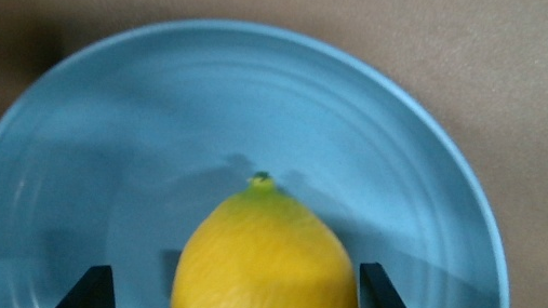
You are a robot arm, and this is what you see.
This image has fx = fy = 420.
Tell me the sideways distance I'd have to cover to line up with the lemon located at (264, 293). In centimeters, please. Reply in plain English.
Relative to the jaws, the side-to-side position of the lemon located at (264, 293) is 1.0 centimeters to the right.
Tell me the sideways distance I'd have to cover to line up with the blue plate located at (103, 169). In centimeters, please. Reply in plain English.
Relative to the jaws, the side-to-side position of the blue plate located at (103, 169) is 5.6 centimeters to the left.
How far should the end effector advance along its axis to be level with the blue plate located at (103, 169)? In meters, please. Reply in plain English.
Along the gripper's pointing direction, the blue plate located at (103, 169) lies ahead of the fingertips by 0.013 meters.
